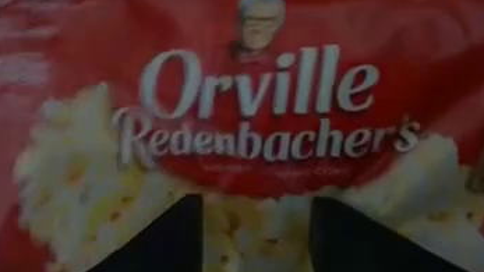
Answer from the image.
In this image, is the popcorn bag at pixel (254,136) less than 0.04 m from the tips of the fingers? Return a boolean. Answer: true
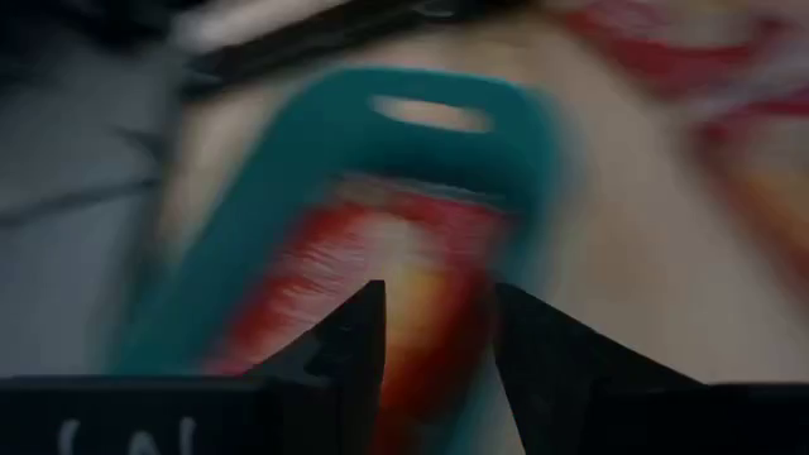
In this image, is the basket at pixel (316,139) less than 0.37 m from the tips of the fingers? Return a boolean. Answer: true
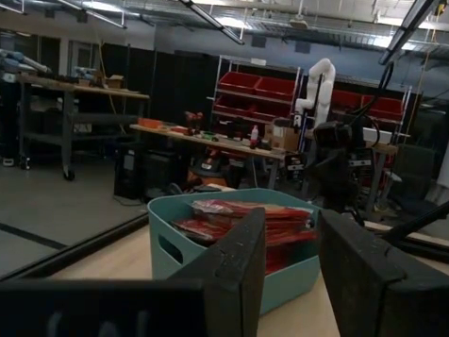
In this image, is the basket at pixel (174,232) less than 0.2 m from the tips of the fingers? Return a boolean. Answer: false
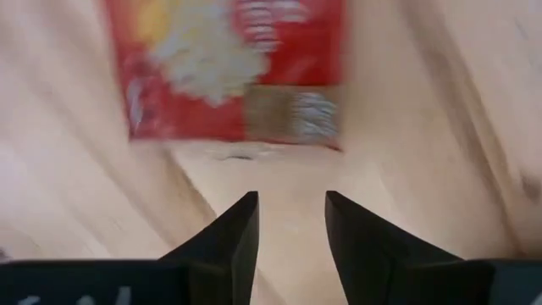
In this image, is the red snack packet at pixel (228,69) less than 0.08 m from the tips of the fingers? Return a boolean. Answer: true
